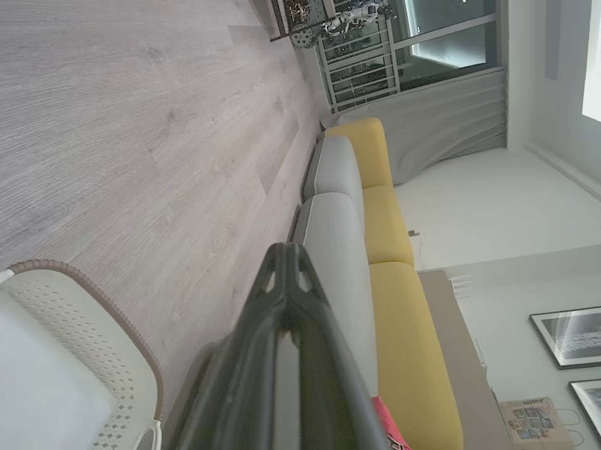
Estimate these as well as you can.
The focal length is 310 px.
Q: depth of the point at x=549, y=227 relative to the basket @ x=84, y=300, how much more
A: 2.09 meters
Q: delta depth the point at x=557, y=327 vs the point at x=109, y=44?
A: 1.41 meters
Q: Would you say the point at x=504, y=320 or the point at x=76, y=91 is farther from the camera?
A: the point at x=504, y=320
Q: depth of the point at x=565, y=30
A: 2.71 meters
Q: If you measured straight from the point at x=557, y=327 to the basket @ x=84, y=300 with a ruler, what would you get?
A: 2.72 meters
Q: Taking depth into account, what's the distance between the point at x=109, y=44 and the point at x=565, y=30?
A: 3.84 meters
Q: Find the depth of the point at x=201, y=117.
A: 1.02 meters
